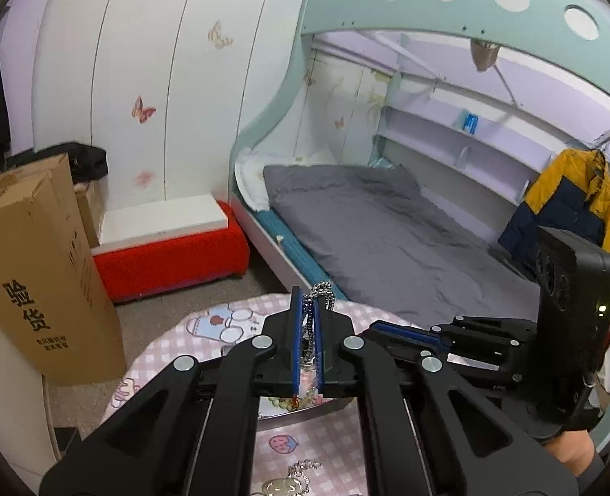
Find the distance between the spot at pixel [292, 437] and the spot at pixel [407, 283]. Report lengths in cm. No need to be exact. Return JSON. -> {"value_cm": 71}
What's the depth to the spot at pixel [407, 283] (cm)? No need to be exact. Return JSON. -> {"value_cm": 84}
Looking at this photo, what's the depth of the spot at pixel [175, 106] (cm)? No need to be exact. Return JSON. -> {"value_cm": 95}
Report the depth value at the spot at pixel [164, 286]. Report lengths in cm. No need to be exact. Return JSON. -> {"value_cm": 108}
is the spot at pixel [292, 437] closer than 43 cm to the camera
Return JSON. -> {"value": true}
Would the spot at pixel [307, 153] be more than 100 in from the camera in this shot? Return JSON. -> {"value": false}
